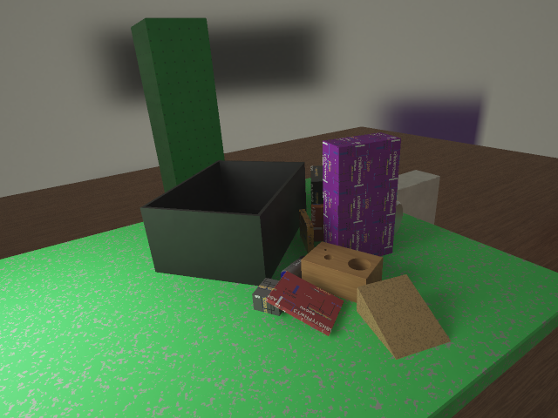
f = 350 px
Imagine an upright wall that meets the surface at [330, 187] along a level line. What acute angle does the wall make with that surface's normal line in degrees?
90°
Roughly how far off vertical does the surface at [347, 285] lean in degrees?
0°
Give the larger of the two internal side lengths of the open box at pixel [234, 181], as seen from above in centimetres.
26cm
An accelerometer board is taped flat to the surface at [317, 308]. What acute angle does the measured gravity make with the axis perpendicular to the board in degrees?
20°
